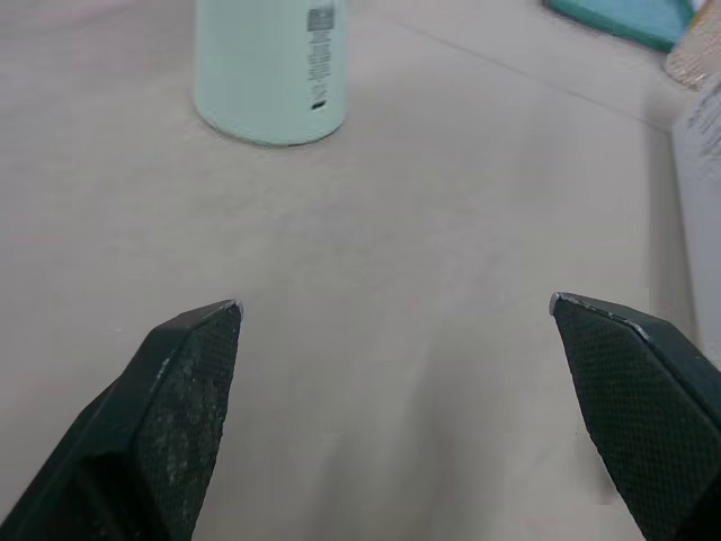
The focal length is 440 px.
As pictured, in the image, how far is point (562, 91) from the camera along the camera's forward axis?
0.300m

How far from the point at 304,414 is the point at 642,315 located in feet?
0.294

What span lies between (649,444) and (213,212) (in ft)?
0.524

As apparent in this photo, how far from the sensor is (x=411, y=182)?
21.1 cm

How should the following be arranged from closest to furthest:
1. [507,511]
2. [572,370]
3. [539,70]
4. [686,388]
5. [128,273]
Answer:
[686,388]
[572,370]
[507,511]
[128,273]
[539,70]

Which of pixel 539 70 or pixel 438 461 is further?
pixel 539 70

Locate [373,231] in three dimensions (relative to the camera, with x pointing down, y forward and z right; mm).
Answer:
(-16, 185, 4)

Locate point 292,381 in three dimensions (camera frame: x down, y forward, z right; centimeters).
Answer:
(3.3, 13.3, -2.1)

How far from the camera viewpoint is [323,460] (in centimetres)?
12.0

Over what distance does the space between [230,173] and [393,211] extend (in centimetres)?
7.4

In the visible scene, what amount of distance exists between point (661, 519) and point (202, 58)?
0.224 m

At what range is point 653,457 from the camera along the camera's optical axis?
6.5 cm

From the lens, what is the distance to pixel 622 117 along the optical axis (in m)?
0.289

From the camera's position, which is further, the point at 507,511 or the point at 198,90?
the point at 198,90

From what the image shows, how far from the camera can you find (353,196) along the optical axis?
0.197 m

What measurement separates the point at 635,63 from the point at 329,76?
0.290m

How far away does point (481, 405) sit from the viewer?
0.457 feet

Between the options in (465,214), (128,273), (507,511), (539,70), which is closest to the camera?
(507,511)

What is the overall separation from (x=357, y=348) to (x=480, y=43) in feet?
0.932

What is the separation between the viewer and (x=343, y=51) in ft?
0.685

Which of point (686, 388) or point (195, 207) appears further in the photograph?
point (195, 207)

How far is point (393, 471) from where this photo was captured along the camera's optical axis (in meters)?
0.123

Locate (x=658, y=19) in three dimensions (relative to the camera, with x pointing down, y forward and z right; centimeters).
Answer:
(-24.0, 41.7, 28.2)
